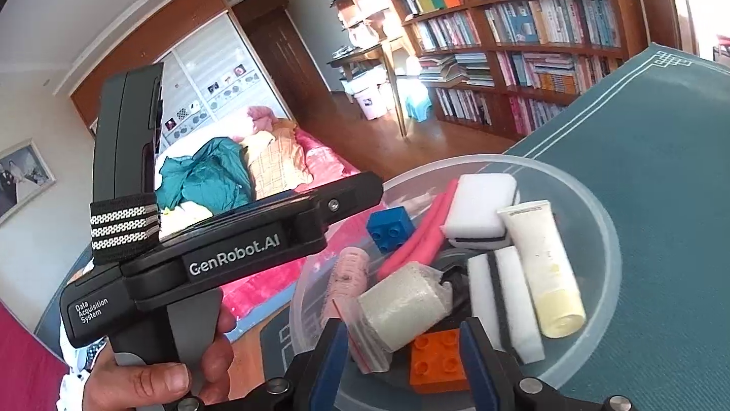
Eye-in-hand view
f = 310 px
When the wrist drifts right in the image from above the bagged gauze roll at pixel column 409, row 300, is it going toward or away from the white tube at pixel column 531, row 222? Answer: toward
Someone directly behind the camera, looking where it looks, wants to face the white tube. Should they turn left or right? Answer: right
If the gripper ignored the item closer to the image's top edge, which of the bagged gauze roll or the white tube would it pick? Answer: the bagged gauze roll
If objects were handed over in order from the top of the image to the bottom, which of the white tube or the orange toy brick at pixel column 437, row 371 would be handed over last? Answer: the orange toy brick
